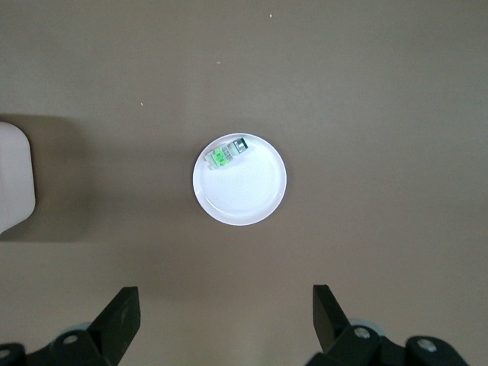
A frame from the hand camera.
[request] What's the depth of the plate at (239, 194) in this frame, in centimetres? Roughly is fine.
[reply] 60 cm
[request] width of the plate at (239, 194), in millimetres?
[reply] 184 mm
